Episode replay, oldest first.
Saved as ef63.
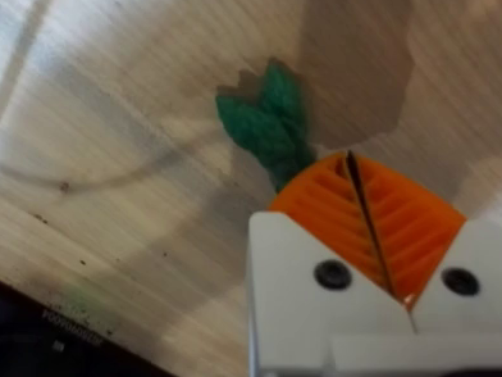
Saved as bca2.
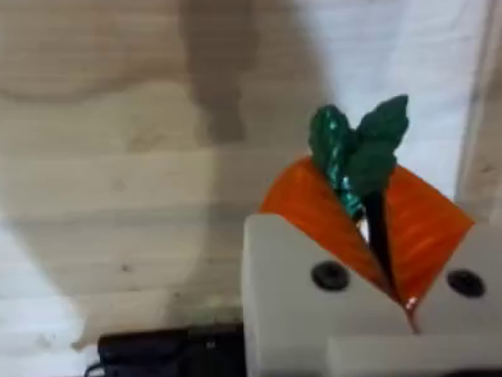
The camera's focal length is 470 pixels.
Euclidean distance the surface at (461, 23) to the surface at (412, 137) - 3 inches
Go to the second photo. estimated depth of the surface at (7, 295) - 13 inches
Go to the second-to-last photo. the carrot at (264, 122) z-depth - 8 inches
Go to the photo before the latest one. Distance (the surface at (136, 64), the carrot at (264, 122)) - 2 inches
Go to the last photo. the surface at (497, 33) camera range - 10 inches
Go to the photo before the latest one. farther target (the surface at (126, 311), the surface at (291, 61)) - The surface at (126, 311)
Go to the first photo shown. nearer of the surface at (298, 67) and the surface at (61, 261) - The surface at (298, 67)
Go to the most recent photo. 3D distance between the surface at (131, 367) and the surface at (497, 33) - 15 inches
